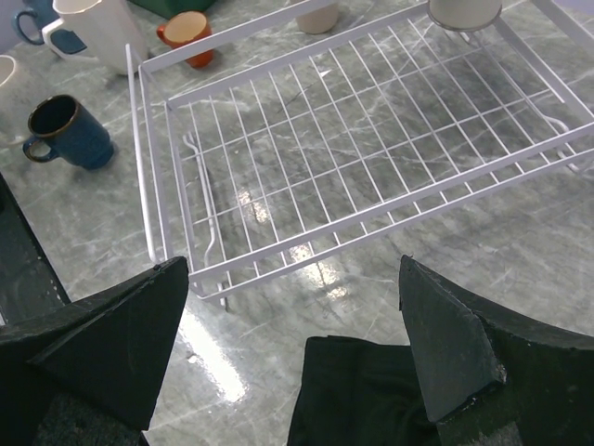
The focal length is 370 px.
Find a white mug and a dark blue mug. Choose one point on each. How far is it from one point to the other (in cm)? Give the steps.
White mug: pixel (104, 23), depth ≈ 47.3 cm
Dark blue mug: pixel (60, 123), depth ≈ 45.3 cm
Offset across the image ≈ 14.3 cm
Depth offset = 47.3 - 45.3 = 2.0 cm
Straight-line distance = √(offset across the image² + depth offset²) = √(14.3² + 2.0²) = 14.4 cm
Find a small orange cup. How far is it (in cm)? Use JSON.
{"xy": [188, 27], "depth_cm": 49.7}
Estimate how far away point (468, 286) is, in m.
0.341
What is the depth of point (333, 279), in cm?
36.6
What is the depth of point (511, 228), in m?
0.359
